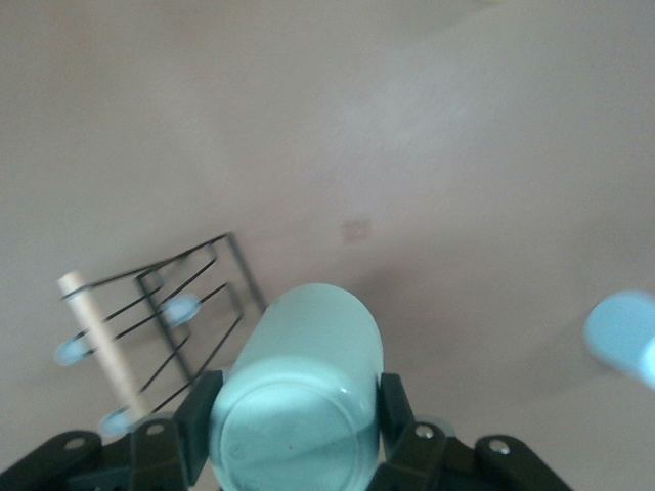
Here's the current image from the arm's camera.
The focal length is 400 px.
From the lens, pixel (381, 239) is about 43.4 centimetres away.
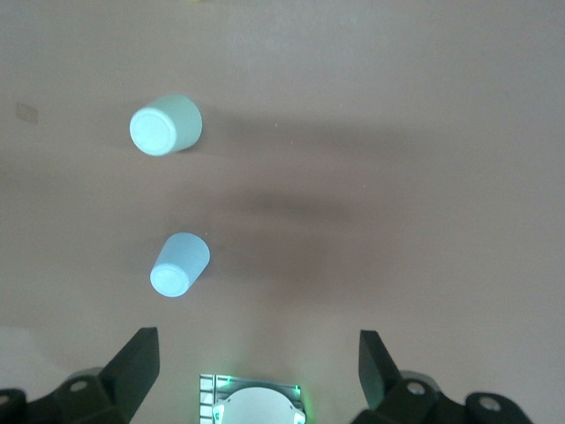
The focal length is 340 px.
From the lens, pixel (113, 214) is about 53.6 centimetres away.
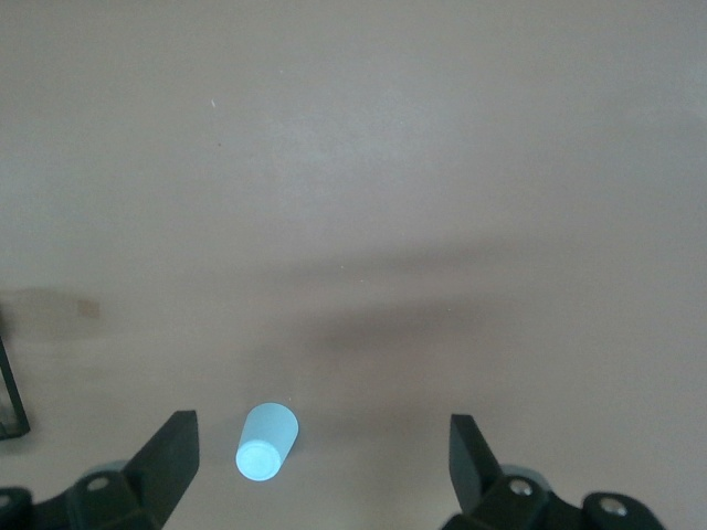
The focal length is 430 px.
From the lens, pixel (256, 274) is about 57.0 centimetres away.
